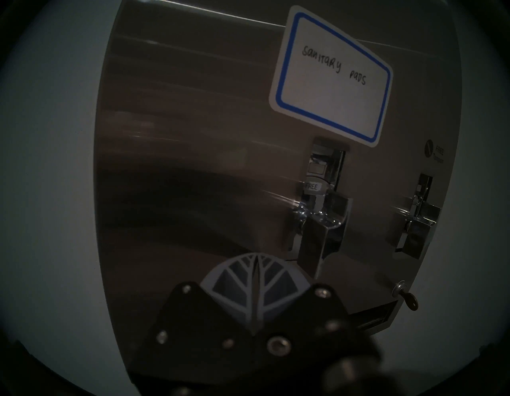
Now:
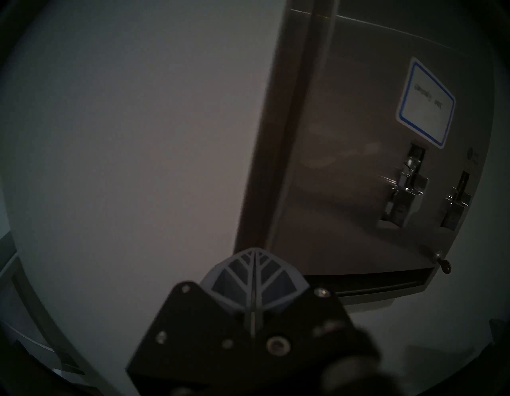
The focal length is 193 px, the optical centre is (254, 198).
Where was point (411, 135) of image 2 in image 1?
[311, 130]
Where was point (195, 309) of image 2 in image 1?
on the gripper
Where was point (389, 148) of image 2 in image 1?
[270, 155]
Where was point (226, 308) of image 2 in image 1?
on the gripper
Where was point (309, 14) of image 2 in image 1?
out of view
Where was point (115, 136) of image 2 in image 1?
out of view
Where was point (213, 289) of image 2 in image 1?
on the gripper
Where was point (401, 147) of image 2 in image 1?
[294, 151]
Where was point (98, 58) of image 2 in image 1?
out of view
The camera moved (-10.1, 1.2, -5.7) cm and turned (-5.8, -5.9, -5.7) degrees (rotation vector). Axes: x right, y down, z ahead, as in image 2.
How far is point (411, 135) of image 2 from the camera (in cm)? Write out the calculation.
In image 1: (311, 130)
Lens distortion: too large to triangulate
Estimated depth ~ 16.6 cm
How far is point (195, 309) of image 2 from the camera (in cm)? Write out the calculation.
In image 1: it moves with the camera, so can't triangulate
Estimated depth ~ 6.7 cm
